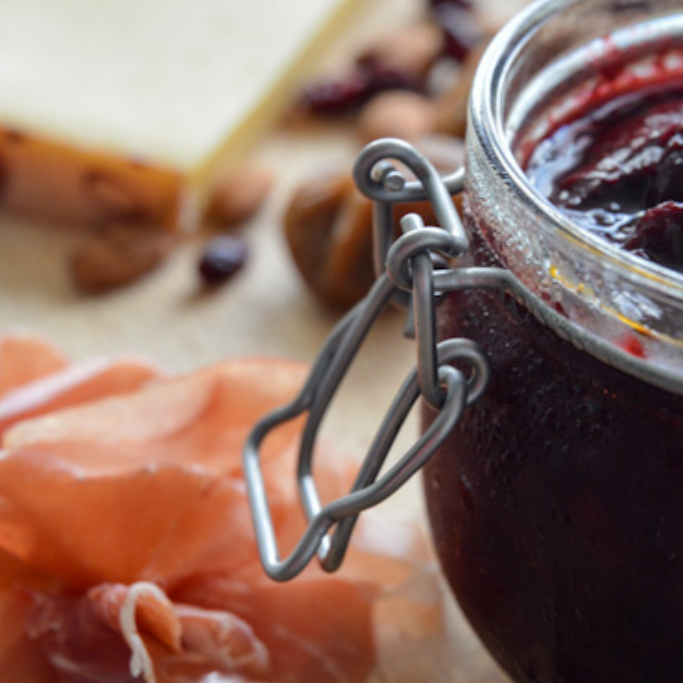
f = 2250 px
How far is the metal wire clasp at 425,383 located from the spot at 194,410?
2.7 inches
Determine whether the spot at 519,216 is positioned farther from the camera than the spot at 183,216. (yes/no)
no
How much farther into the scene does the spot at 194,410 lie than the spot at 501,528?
2.0 inches
